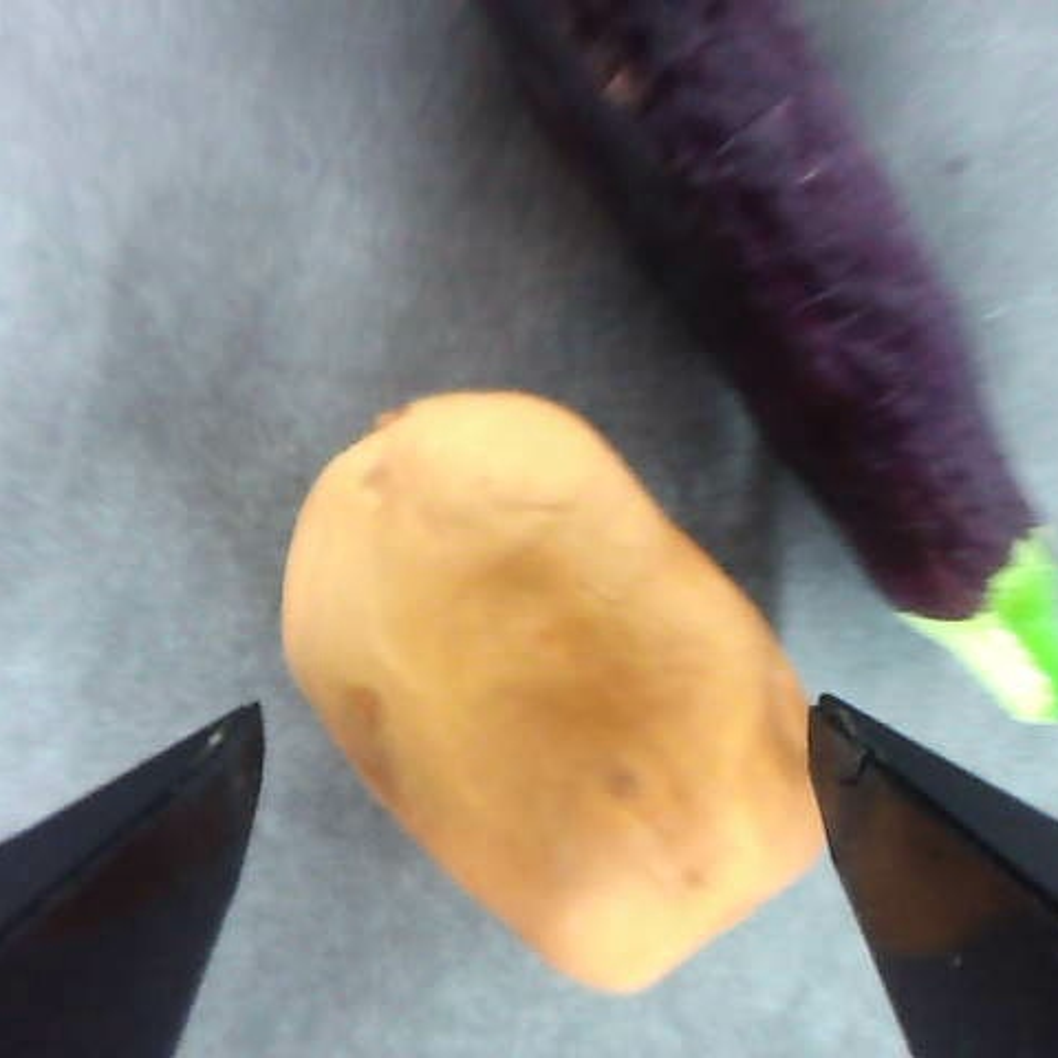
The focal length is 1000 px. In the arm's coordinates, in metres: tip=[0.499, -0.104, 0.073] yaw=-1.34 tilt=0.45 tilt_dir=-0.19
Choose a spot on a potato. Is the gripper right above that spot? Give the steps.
Potato: pixel (543, 684)
Going straight down, the gripper lands at: (538, 733)
Gap right in the image ≈ 0.000 m
Gap up in the image ≈ 0.006 m
Image right, in the arm's axes = (cos(yaw), sin(yaw)) = (cos(-1.34), sin(-1.34)) = (0.229, -0.973)
Image up, in the arm's axes = (-sin(yaw), cos(yaw)) = (0.973, 0.229)
Move = gap right × image right + gap up × image up = 0.000 × (0.229, -0.973) + 0.006 × (0.973, 0.229) = (0.006, 0.001) m
New position = tip + move = (0.499, -0.104) + (0.006, 0.001) = (0.505, -0.103) m
Length of the move = √(0.006² + 0.001²) = 0.006 m
Lined up (within 0.02 m)? 0.006 < 0.02, so yes
